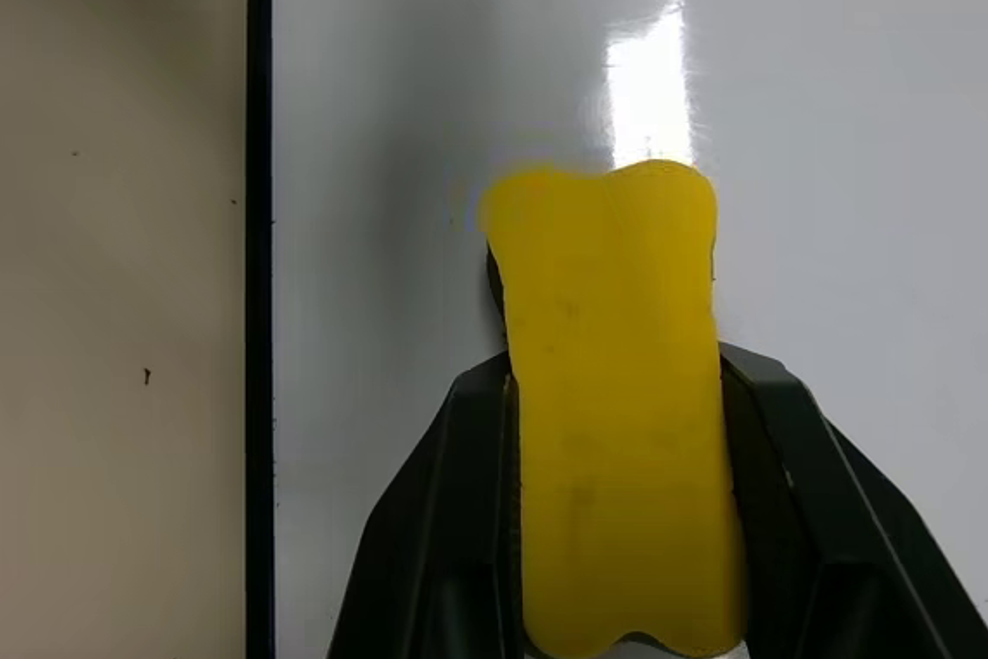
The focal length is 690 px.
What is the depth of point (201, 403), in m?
0.109
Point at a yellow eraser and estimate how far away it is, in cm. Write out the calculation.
Pixel: (615, 402)
Edge pixels: (597, 173), (631, 633)
Size in the image = √((631 − 597)² + (633 − 173)²) = 461 px
Real size ≈ 6.0 cm
Depth = focal length × real size ÷ size in the image = 690 × 6.0 ÷ 461 = 9.0 cm
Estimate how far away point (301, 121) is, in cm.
12.0
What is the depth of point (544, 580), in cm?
7.7
